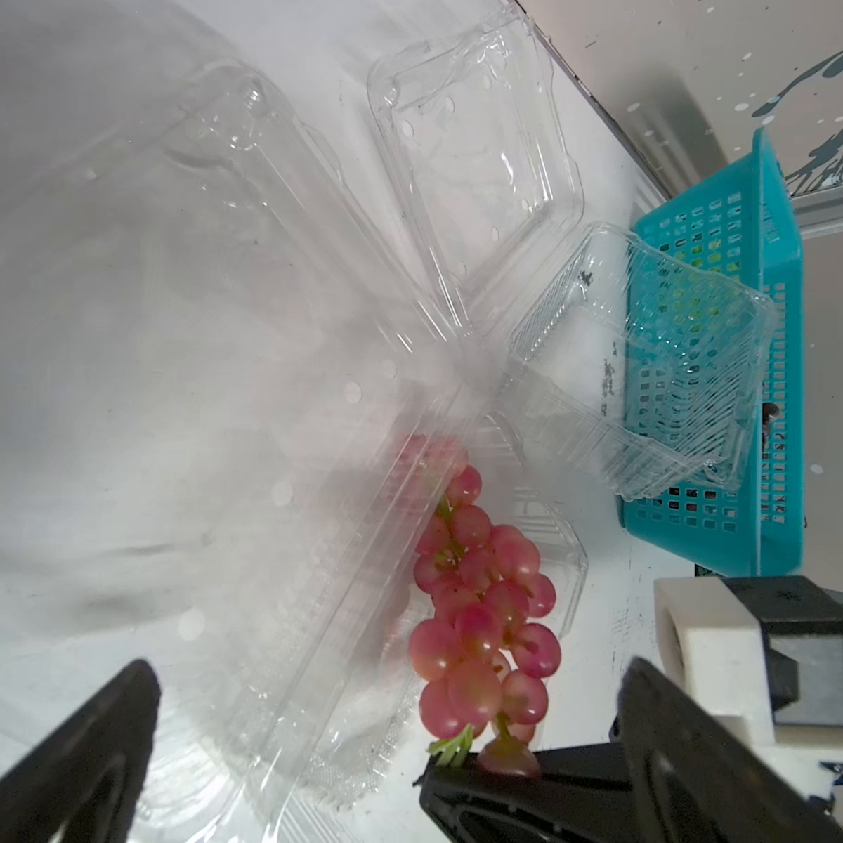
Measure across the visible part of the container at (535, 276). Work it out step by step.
True size: about 35.3 cm
Edge pixels: (381, 60), (741, 480)
Apparent size = sqrt((741 - 381)^2 + (480 - 60)^2) = 553 px
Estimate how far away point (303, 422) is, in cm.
20.0
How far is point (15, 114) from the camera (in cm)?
13.4
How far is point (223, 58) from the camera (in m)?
0.177
